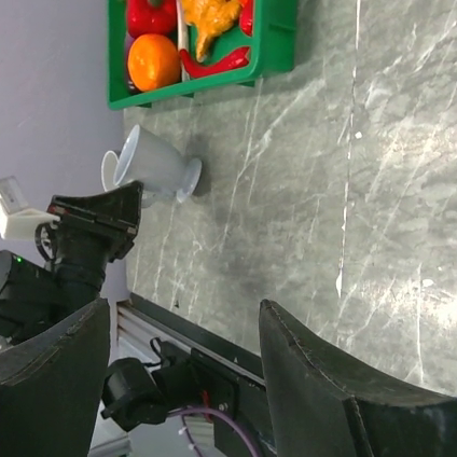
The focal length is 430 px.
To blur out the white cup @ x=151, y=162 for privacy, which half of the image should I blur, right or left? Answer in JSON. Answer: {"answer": "left"}
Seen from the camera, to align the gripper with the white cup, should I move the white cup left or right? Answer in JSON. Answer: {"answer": "right"}
